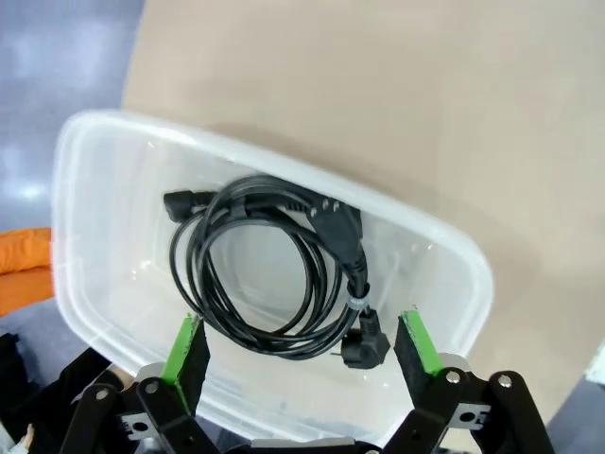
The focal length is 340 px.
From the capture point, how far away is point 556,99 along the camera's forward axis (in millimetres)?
227

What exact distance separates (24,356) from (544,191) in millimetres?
2817

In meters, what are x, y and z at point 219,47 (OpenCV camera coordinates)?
(-0.077, -0.176, 0.286)

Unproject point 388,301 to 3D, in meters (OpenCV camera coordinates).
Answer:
(0.081, 0.063, 0.308)

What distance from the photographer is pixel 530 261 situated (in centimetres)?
27.1

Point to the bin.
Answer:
[453, 256]

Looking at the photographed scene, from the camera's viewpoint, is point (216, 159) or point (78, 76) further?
point (78, 76)

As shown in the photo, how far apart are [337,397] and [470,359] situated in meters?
0.14

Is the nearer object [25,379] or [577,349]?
[577,349]

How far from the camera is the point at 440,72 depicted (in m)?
0.25

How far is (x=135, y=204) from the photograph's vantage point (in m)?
0.33

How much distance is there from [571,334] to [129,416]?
395mm

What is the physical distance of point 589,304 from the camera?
0.862 feet

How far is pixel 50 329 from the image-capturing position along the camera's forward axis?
5.312 ft

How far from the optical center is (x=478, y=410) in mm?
86

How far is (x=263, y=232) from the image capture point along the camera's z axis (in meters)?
0.32

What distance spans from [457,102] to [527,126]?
6.9 centimetres

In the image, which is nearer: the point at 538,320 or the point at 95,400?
the point at 95,400
